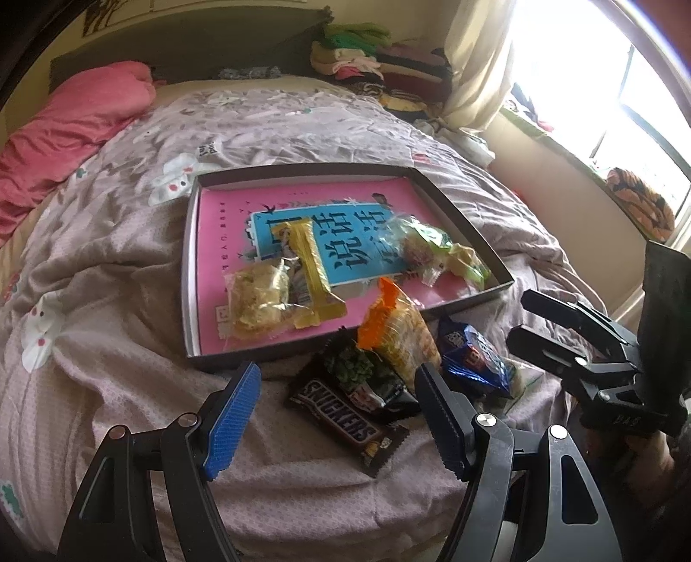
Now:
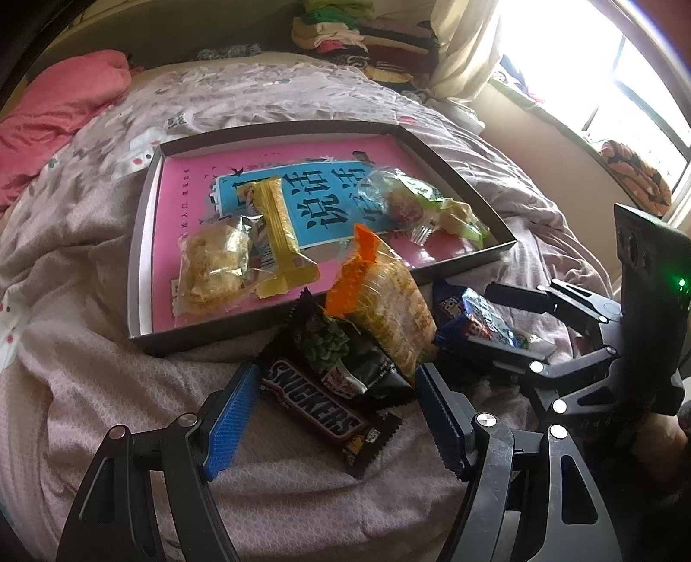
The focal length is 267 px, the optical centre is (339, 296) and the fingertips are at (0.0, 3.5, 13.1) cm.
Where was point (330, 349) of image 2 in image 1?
[358, 373]
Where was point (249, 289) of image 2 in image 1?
[289, 321]
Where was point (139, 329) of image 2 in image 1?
[192, 349]
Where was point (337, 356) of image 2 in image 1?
[363, 378]
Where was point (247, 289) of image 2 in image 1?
[288, 321]
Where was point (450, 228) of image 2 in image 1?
[456, 270]
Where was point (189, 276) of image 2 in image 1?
[238, 307]
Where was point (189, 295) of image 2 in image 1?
[238, 323]
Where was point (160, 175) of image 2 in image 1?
[198, 206]
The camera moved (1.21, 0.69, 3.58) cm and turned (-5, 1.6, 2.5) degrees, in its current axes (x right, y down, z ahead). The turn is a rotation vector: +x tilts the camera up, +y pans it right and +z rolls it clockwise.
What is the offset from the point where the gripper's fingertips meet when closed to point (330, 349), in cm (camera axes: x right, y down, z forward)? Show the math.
Same point in image 1: (358, 373)
Lens distortion: small
Corrected for the turn = (358, 373) rotated by (5, -1.6, -2.5) degrees = (353, 348)
Shift in x = 353 - 330 = 23 px
Pixels from centre = 353 - 339 = 14 px
Depth = (focal length · move right - pixels from centre · move ahead) / shift = (267 · 1.21 - 14 · 3.58) / 23 = (323.07 - 50.12) / 23 = 272.95 / 23 = 11.9 cm
Right of the camera = (x - centre x) · depth / focal length = (330 - 339) · 11.9 / 267 = -0.4 cm
Down from the camera = (y - centre y) · depth / focal length = (349 - 296) · 11.9 / 267 = 2.4 cm
Offset = (right, down, depth) - fingertips = (-0.4, 2.4, 11.9) - (0.0, 3.5, 13.1) = (-0.4, -1.1, -1.2) cm
If I closed now, would that point be between the fingertips? maybe
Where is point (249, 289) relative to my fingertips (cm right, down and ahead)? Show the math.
Same point in image 1: (289, 321)
Lens distortion: too large to triangulate
Depth ≈ 14.6 cm
Right of the camera ≈ -5.1 cm
Down from the camera ≈ -0.4 cm
Offset = (right, down, depth) - fingertips = (-5.1, -0.4, 14.6) - (0.0, 3.5, 13.1) = (-5.1, -3.9, 1.5) cm
If I closed now, would that point be between the fingertips? no
